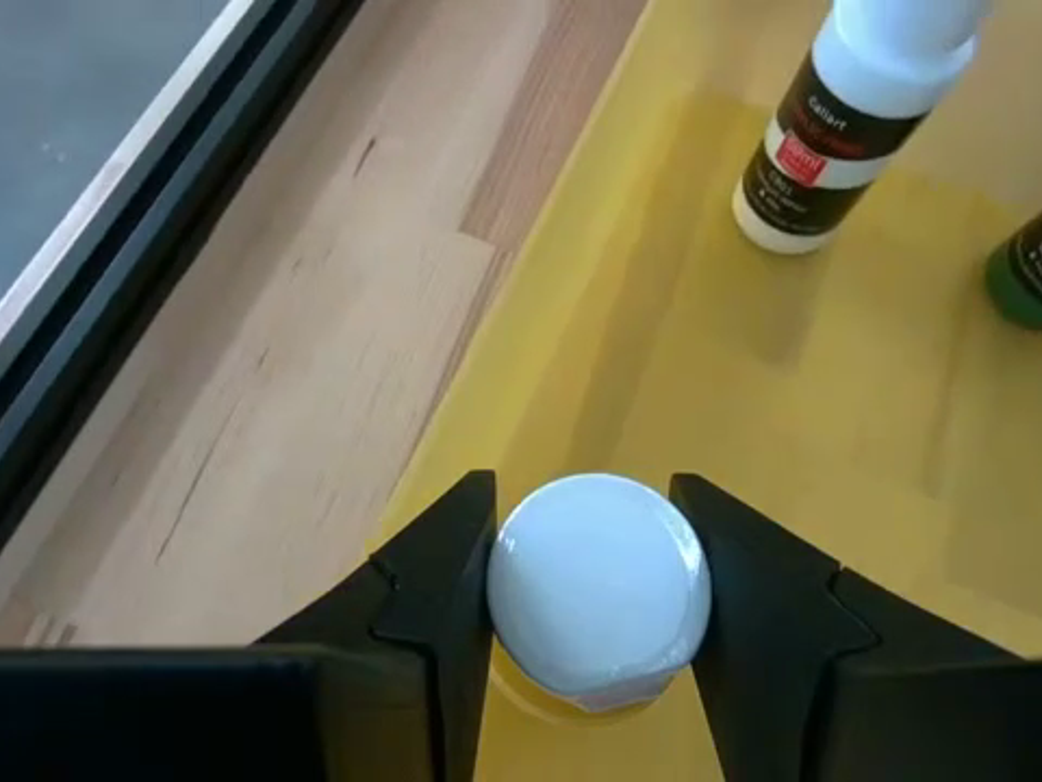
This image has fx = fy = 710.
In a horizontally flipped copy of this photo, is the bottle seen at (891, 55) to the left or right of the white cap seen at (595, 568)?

left

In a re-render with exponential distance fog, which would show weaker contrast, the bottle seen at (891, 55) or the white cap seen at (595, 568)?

the bottle

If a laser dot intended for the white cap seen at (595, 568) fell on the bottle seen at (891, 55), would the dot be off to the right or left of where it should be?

right

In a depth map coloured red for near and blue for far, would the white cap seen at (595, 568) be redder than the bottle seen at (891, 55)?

yes

